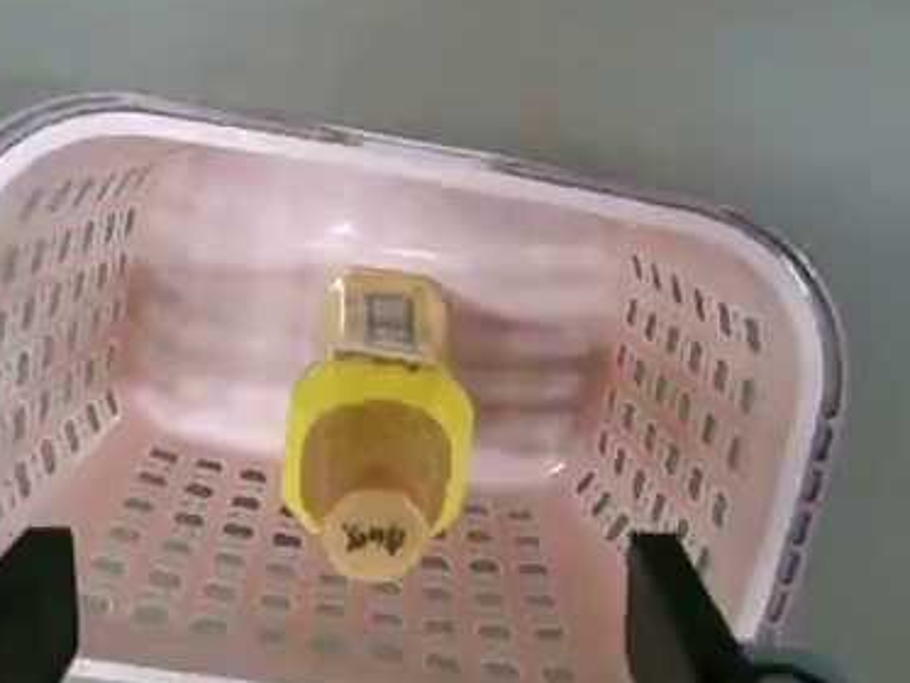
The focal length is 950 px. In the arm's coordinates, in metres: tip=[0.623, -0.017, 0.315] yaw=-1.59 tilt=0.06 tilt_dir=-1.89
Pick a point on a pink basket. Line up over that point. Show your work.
Pink basket: at (196, 613)
Going straight down, the gripper lands at: (365, 250)
Offset right in the picture ≈ -0.065 m
Offset up in the picture ≈ -0.118 m
Picture right, in the arm's axes = (cos(yaw), sin(yaw)) = (cos(-1.59), sin(-1.59)) = (-0.019, -1.000)
Picture up, in the arm's axes = (-sin(yaw), cos(yaw)) = (1.000, -0.019)
Move = offset right * picture right + offset up * picture up = -0.065 * (-0.019, -1.000) + (-0.118) * (1.000, -0.019) = (-0.117, 0.067) m
New position = tip + move = (0.623, -0.017) + (-0.117, 0.067) = (0.506, 0.050) m
Length of the move = sqrt((-0.117)^2 + 0.067^2) = 0.135 m
Lined up before moving (within 0.02 m)? 0.135 >= 0.02, so no
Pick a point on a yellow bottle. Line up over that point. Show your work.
Yellow bottle: at (381, 430)
Going straight down, the gripper lands at: (365, 250)
Offset right in the picture ≈ 0.005 m
Offset up in the picture ≈ -0.026 m
Picture right, in the arm's axes = (cos(yaw), sin(yaw)) = (cos(-1.59), sin(-1.59)) = (-0.019, -1.000)
Picture up, in the arm's axes = (-sin(yaw), cos(yaw)) = (1.000, -0.019)
Move = offset right * picture right + offset up * picture up = 0.005 * (-0.019, -1.000) + (-0.026) * (1.000, -0.019) = (-0.026, -0.005) m
New position = tip + move = (0.623, -0.017) + (-0.026, -0.005) = (0.597, -0.022) m
Length of the move = sqrt((-0.026)^2 + (-0.005)^2) = 0.026 m
Lined up before moving (within 0.02 m)? 0.026 >= 0.02, so no
